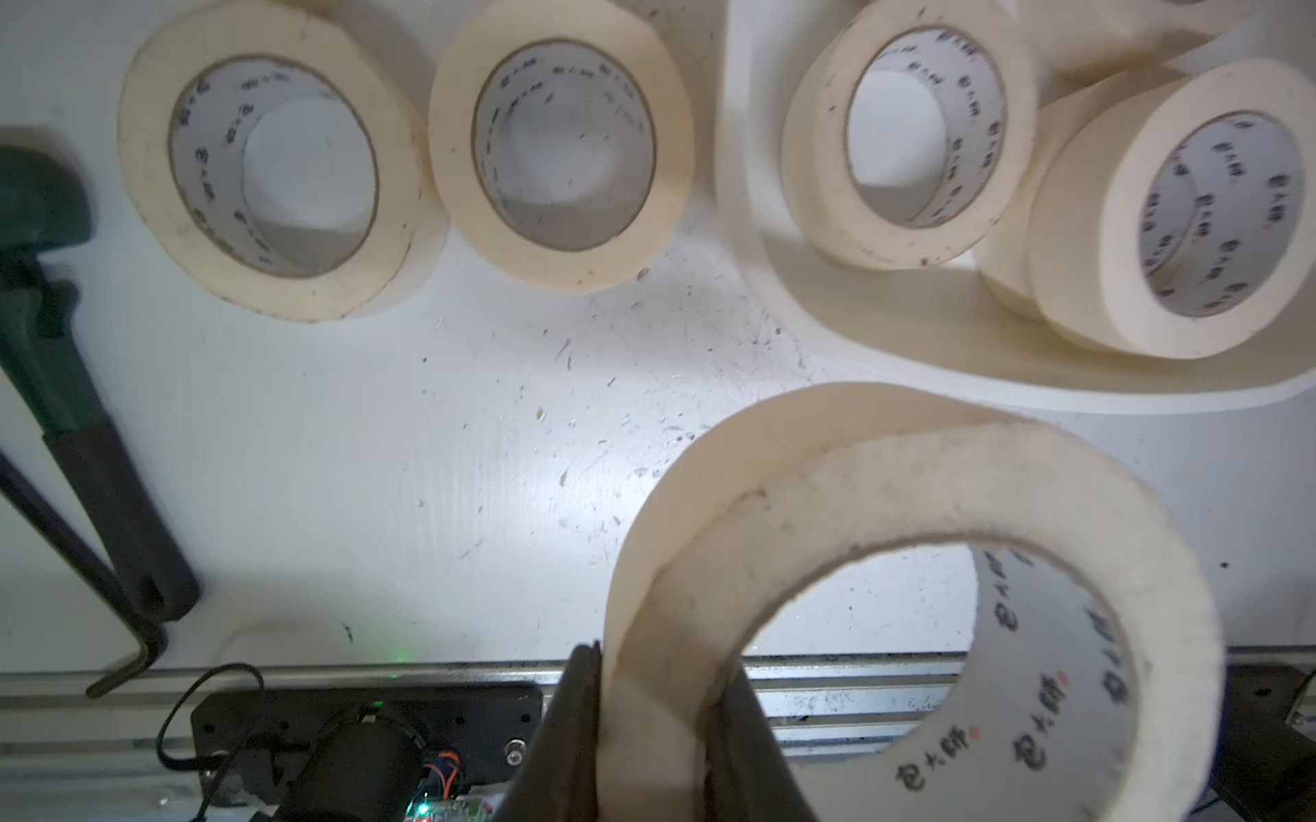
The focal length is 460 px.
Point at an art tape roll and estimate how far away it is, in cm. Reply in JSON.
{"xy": [240, 61], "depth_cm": 18.3}
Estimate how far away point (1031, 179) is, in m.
0.22
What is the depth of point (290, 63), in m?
0.19
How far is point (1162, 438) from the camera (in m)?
0.31
